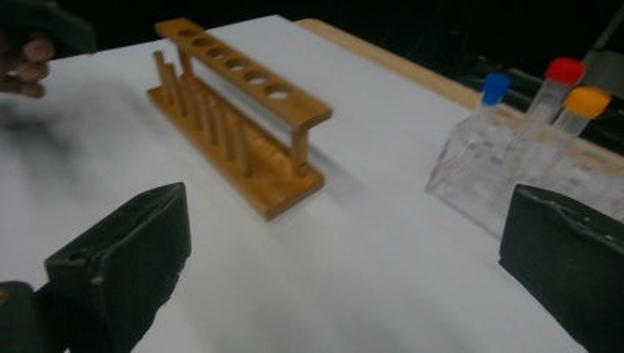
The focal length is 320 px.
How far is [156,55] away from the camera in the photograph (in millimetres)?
321

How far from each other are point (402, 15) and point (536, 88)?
95.7cm

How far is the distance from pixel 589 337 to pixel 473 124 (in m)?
0.229

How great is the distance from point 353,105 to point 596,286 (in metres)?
0.368

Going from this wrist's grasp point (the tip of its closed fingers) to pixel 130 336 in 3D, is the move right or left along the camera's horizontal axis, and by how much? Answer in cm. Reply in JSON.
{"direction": "left", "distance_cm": 4.4}

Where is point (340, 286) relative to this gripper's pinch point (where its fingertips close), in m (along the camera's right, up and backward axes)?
(0.012, -0.073, -0.120)

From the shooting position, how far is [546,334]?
215mm

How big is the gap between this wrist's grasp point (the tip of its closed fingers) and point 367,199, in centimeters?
18.9

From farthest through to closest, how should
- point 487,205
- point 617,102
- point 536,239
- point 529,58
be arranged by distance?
point 529,58 → point 617,102 → point 487,205 → point 536,239

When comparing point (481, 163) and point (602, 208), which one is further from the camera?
point (481, 163)

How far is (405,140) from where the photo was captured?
1.197ft

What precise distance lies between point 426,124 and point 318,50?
238 millimetres

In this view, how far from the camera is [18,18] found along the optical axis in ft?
0.850

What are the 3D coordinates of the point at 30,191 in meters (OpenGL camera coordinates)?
(-0.246, -0.014, -0.277)

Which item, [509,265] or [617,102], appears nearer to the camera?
[509,265]

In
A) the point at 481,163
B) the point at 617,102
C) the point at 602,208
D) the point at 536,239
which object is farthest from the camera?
the point at 617,102

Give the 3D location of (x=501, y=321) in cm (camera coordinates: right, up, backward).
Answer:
(13.1, -10.1, -22.0)

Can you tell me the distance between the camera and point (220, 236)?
0.257 meters

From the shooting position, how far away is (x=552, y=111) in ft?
0.818

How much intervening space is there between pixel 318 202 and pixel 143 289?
22.7cm

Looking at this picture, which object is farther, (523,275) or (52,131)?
(52,131)

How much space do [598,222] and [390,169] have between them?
26.2 centimetres

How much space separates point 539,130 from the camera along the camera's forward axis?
26.1 centimetres

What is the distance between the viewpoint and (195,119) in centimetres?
32.3

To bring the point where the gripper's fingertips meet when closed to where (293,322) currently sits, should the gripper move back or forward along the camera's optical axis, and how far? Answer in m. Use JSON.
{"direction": "forward", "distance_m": 0.099}

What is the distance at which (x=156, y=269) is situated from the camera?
0.232ft

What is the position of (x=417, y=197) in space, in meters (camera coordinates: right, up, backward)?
(0.100, -0.021, -0.301)
